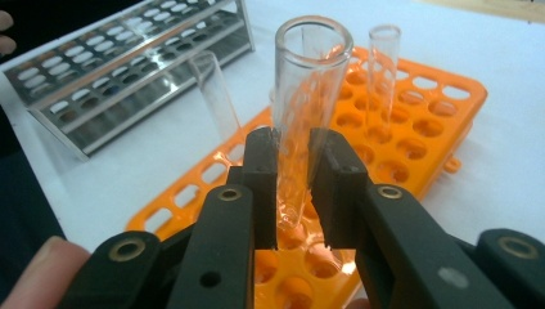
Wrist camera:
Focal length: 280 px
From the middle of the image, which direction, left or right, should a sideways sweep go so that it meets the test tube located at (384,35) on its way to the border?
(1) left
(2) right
2
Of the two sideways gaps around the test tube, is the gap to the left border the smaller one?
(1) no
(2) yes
1
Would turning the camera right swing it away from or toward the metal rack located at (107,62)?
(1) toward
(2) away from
2
